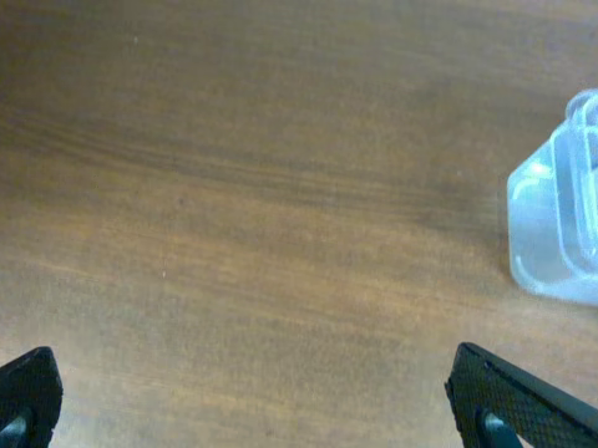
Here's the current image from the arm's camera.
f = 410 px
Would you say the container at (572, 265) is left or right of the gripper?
Right, that's it.
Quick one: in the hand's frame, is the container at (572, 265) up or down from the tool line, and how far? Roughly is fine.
Move 7 cm down.
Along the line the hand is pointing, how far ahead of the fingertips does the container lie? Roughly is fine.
16 cm from the fingertips.
